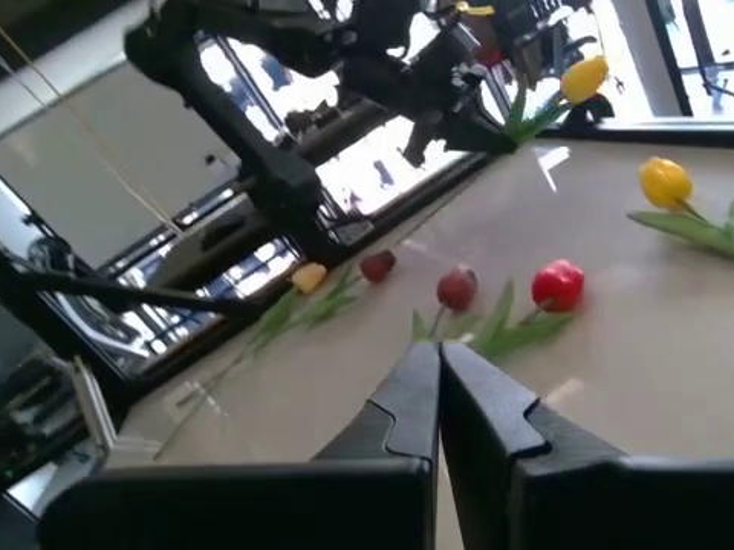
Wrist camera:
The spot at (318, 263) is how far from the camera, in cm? 74.1 centimeters.
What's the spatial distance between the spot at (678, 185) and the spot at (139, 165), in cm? 330.4 centimeters.
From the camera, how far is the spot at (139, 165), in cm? 316.7 centimeters.
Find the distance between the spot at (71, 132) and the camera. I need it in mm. 3054 millimeters.
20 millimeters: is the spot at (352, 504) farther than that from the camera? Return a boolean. True
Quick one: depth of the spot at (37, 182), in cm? 306.5 centimeters.
